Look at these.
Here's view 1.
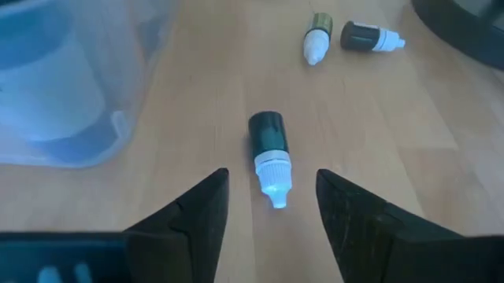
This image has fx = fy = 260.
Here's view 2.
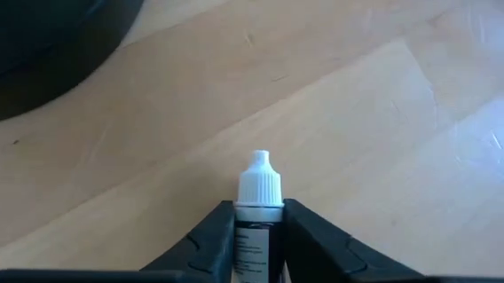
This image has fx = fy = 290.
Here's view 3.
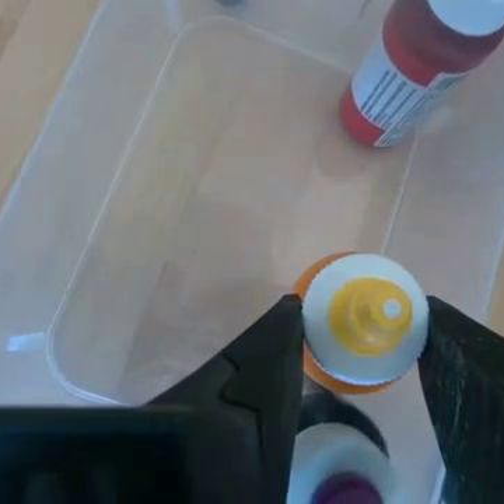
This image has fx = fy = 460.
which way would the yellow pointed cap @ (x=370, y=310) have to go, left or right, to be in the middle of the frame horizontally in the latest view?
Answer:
left
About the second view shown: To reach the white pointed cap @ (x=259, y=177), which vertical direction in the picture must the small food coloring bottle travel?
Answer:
up
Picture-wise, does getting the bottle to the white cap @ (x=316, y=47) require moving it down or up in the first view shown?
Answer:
up
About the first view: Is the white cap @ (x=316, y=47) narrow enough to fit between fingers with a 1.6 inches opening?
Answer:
yes
